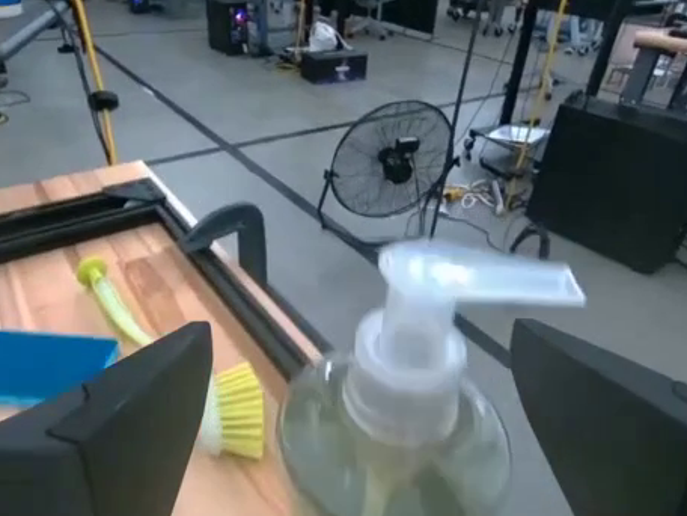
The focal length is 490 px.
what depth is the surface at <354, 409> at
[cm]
The camera is 12.0 cm from the surface at <354, 409>.

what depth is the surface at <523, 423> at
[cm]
The camera is 140.4 cm from the surface at <523, 423>.

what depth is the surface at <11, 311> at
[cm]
The camera is 42.7 cm from the surface at <11, 311>.

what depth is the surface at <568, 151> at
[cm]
The camera is 209.3 cm from the surface at <568, 151>.

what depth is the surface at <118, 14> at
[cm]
The camera is 608.9 cm from the surface at <118, 14>.

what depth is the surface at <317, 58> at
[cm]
The camera is 407.7 cm from the surface at <317, 58>.

